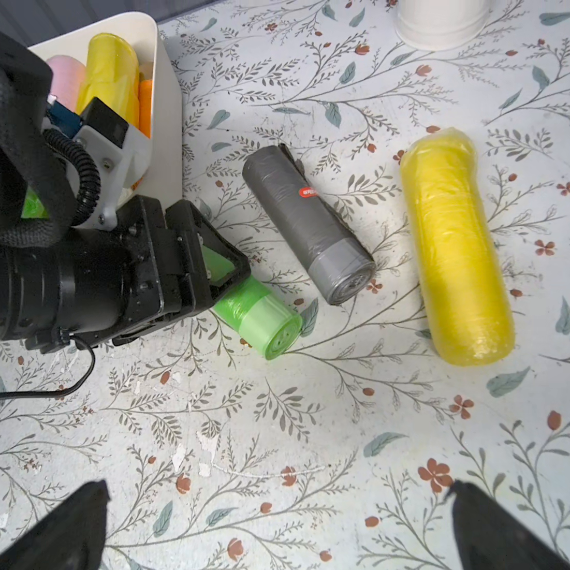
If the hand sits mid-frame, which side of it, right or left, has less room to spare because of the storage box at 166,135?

Left.

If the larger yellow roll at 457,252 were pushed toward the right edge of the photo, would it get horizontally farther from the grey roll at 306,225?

Yes.

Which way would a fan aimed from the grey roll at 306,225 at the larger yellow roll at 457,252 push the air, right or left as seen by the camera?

Right.

